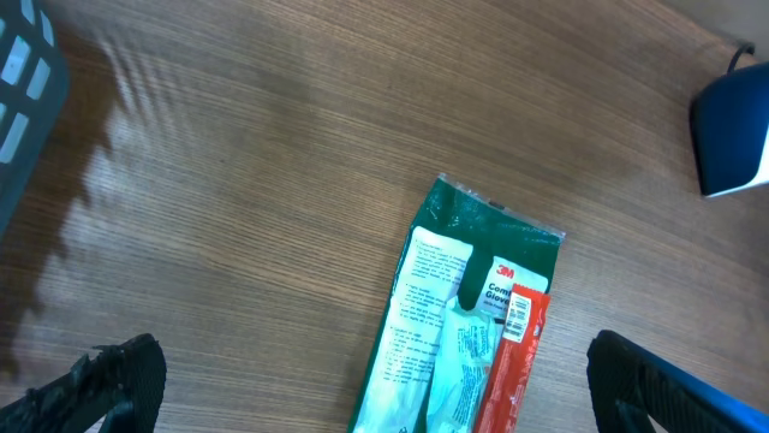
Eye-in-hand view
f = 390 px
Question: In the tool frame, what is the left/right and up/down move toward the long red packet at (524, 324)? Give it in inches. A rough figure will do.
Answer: Right by 4 in, down by 6 in.

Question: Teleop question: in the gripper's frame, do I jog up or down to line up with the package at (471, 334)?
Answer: Down.

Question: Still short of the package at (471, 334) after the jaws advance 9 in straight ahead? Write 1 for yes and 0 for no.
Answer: 0

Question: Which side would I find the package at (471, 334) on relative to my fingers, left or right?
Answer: Right.

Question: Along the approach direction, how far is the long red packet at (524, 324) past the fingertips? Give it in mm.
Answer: 177 mm.

